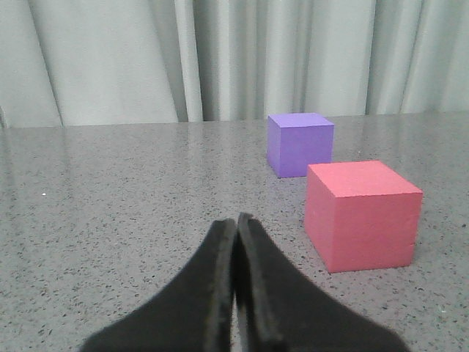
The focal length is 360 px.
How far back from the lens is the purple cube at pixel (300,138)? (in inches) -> roughly 15.5 inches
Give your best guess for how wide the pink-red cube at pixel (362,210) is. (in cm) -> roughly 8.5 centimetres
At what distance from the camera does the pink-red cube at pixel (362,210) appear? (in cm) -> roughly 23.6 centimetres
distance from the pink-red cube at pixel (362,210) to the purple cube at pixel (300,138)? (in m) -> roughly 0.167 metres
